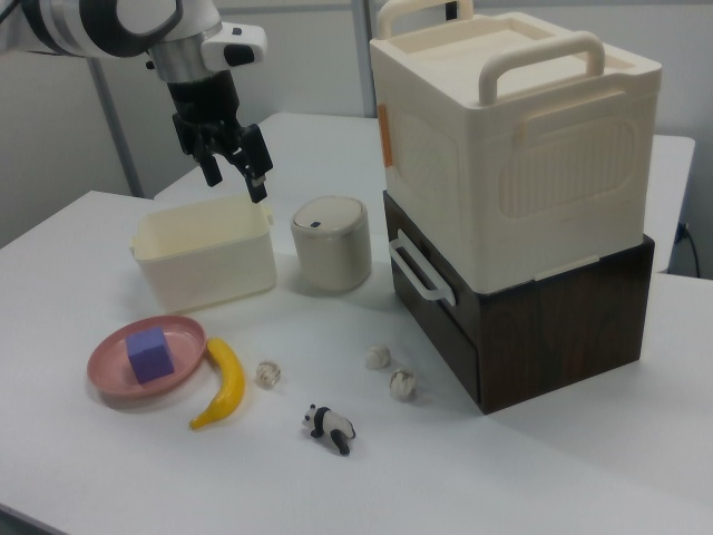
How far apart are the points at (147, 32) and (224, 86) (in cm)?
13.5
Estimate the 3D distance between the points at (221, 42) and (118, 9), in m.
0.131
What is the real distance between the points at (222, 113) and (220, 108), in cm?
0.6
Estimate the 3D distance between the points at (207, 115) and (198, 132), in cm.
5.4
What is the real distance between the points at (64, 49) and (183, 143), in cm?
22.1
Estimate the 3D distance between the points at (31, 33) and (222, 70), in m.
0.205
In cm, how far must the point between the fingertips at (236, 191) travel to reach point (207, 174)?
4.8
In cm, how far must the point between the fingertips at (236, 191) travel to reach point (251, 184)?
5.7
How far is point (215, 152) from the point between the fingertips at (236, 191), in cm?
6.5
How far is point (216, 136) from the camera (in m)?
0.820
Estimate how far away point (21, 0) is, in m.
0.672
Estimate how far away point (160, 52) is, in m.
0.741
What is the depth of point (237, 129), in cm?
80.2
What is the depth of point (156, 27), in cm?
66.9
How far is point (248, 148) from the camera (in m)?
0.796
